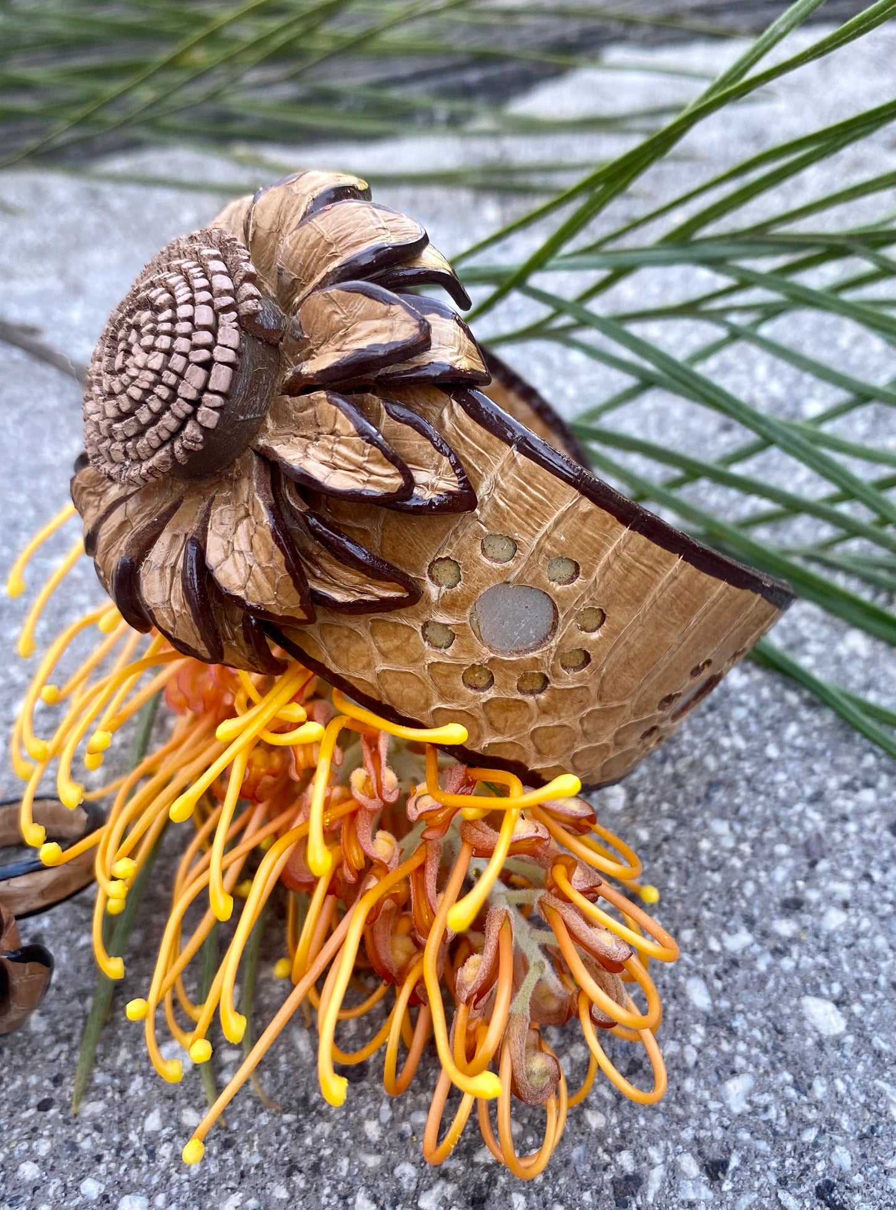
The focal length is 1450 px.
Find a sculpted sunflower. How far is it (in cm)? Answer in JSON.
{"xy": [268, 415], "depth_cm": 19.3}
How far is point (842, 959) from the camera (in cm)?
23.4
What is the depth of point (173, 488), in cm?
19.9
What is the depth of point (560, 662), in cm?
19.9
